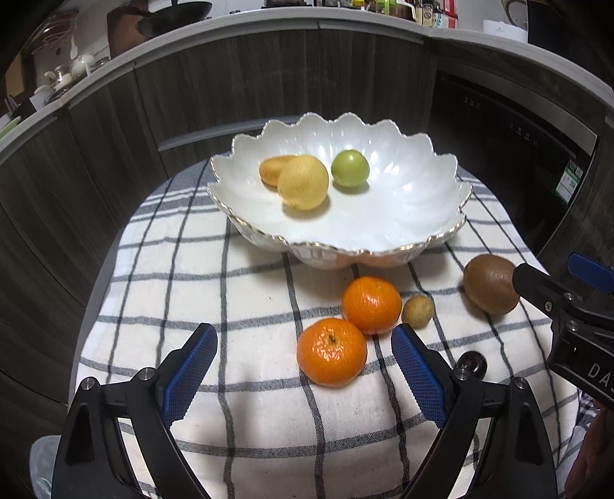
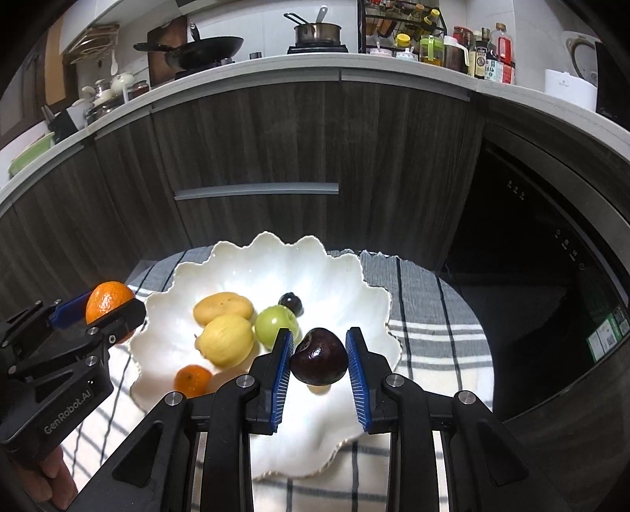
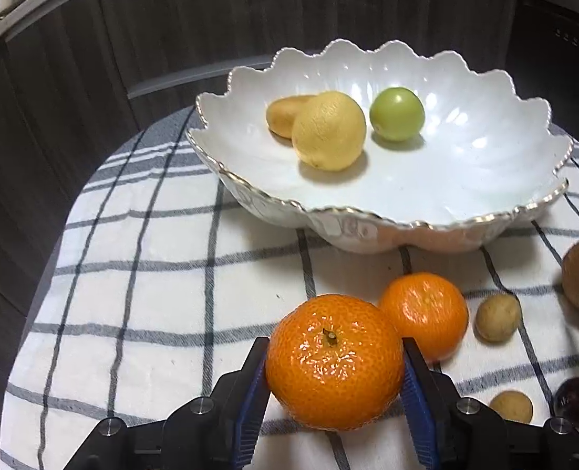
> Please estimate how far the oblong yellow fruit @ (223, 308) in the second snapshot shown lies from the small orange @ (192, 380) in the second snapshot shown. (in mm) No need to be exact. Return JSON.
{"answer_mm": 94}
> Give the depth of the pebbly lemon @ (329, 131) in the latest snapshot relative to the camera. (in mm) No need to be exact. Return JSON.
{"answer_mm": 211}
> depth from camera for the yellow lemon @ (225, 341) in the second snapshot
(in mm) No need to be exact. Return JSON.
{"answer_mm": 220}
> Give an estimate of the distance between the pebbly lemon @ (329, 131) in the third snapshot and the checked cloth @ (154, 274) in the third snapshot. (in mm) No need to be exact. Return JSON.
{"answer_mm": 152}
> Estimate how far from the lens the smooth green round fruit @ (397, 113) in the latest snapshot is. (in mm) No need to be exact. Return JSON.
{"answer_mm": 238}
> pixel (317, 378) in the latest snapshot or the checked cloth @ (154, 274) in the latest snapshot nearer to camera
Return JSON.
{"answer": "pixel (317, 378) in the latest snapshot"}
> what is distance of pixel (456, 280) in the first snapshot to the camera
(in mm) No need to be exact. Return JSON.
{"answer_mm": 202}
